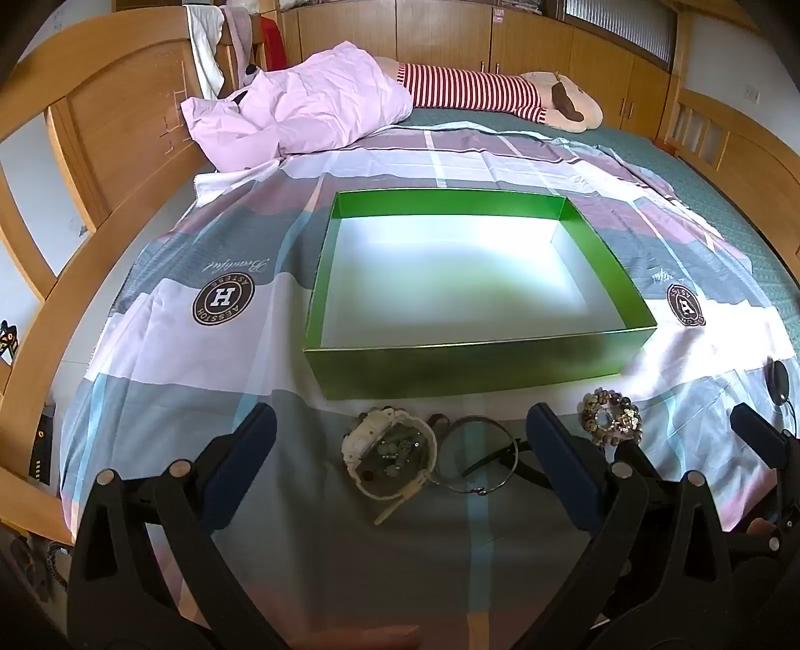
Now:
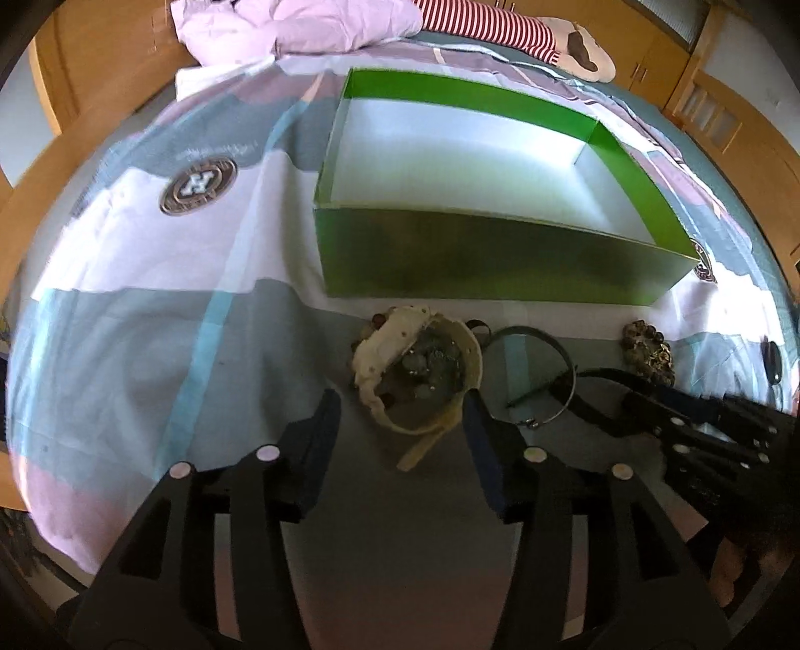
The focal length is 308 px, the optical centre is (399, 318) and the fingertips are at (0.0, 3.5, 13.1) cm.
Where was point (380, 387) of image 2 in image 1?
[360, 467]
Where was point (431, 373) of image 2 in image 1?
[398, 457]
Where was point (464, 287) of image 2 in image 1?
[434, 388]
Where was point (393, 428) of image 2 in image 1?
[368, 496]
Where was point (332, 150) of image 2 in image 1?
[321, 286]
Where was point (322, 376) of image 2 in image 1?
[321, 459]
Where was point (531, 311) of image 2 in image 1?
[489, 401]
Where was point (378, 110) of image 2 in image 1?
[365, 227]
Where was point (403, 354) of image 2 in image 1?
[374, 445]
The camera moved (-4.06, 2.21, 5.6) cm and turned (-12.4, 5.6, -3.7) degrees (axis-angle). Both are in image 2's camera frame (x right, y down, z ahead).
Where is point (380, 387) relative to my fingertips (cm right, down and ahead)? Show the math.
In image 1: (360, 467)
Lens distortion: too large to triangulate
Depth by eye: about 15.4 cm
Right of the camera = (x - centre x) * depth / focal length = (380 - 399) * 15.4 / 308 = -1.0 cm
Down from the camera = (y - centre y) * depth / focal length = (387 - 318) * 15.4 / 308 = 3.5 cm
Offset = (right, down, depth) - fingertips = (-1.0, 3.5, 15.4) - (0.0, 3.5, 13.1) = (-1.0, 0.0, 2.3) cm
Between the fingers? no
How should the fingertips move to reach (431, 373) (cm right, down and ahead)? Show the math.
In image 1: (398, 457)
Lens distortion: small
Corrected for the turn = (398, 457) rotated by (12.4, -5.6, 3.7) degrees = (362, 382)
Parallax in x = 362 - 431 = -69 px
Pixels from centre = 362 - 399 = -37 px
Depth = (focal length * move right - pixels from centre * move ahead) / parallax = (308 * (-4.06) - (-37) * 5.6) / (-69) = (-1250.48 - (-207.2)) / (-69) = -1043.28 / (-69) = 15.1 cm
Right of the camera = (x - centre x) * depth / focal length = (431 - 399) * 15.1 / 308 = 1.6 cm
Down from the camera = (y - centre y) * depth / focal length = (373 - 318) * 15.1 / 308 = 2.7 cm
Offset = (right, down, depth) - fingertips = (1.6, 2.7, 15.1) - (0.0, 3.5, 13.1) = (1.6, -0.8, 2.0) cm
Between the fingers? no
